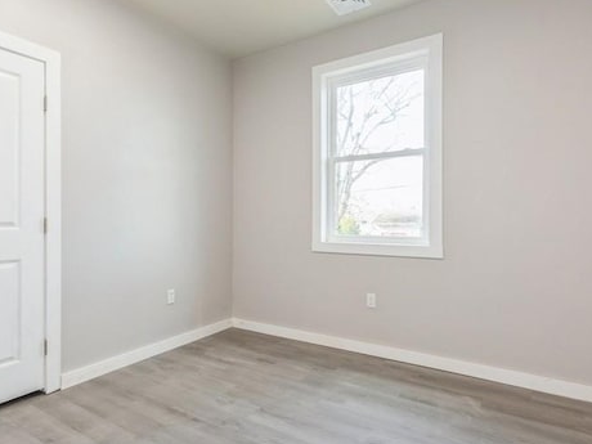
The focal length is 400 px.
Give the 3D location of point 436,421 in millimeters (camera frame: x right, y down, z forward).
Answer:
(761, 1095, 2243)

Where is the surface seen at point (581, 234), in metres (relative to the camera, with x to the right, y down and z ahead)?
(1.74, 0.08, 2.63)

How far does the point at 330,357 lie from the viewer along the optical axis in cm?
323

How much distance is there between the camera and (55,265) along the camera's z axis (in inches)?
95.5

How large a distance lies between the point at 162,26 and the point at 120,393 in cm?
286

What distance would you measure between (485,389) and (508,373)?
0.77ft

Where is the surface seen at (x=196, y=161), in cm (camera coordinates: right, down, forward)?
(-94, -56, 361)

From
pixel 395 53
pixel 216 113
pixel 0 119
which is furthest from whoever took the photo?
pixel 216 113

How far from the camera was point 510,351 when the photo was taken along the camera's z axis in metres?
2.82

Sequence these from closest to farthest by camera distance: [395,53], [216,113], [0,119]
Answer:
[0,119]
[395,53]
[216,113]

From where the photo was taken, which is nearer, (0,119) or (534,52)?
(0,119)

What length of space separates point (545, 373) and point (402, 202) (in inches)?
58.2

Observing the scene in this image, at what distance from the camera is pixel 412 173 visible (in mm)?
3257

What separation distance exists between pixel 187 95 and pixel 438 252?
2495mm

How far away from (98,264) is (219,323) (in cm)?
152

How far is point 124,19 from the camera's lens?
2.91m

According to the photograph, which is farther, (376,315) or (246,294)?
(246,294)

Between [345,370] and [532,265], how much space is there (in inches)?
56.6

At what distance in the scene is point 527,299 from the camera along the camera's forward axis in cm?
277

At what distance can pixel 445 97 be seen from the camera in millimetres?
3045

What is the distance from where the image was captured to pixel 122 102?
2902 mm

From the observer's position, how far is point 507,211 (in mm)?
2837

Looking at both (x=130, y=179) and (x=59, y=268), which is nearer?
(x=59, y=268)
